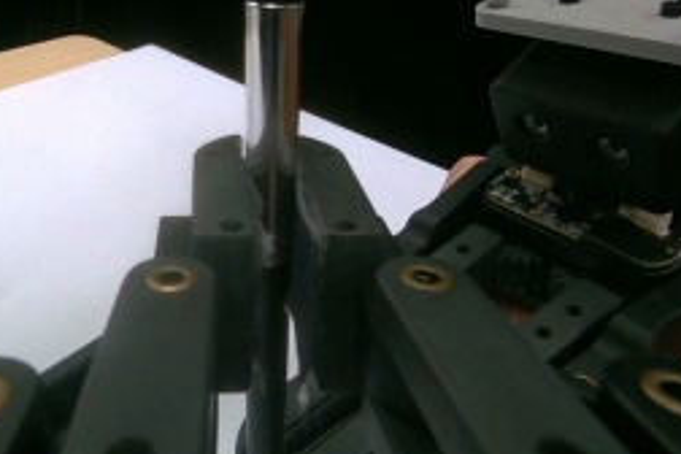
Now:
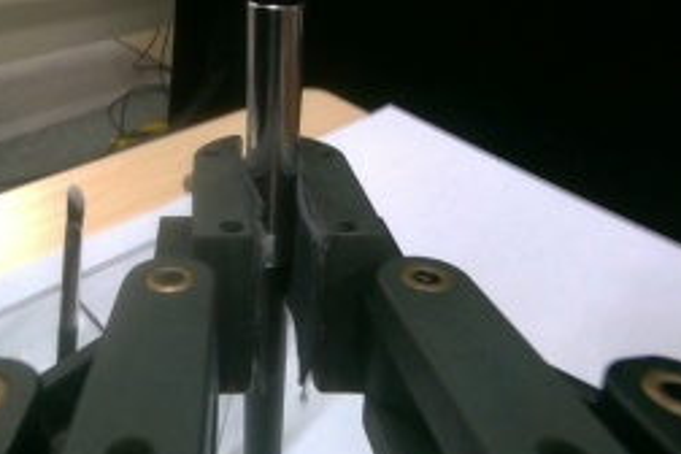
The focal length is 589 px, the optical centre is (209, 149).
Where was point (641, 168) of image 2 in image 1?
[416, 115]
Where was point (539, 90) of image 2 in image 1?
[329, 48]
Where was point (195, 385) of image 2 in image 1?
on the gripper
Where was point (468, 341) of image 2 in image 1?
on the gripper
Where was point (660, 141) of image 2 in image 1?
[428, 88]
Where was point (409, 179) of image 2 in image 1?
[152, 108]
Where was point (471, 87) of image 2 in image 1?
hidden
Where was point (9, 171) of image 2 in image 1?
out of view
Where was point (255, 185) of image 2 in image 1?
on the gripper
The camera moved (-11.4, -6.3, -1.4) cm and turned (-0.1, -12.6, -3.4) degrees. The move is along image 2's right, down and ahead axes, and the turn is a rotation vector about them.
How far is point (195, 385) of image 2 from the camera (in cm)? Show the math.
In image 1: it moves with the camera, so can't triangulate
Estimated depth ~ 5.4 cm
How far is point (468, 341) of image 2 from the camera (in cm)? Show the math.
In image 1: it moves with the camera, so can't triangulate
Estimated depth ~ 6.0 cm
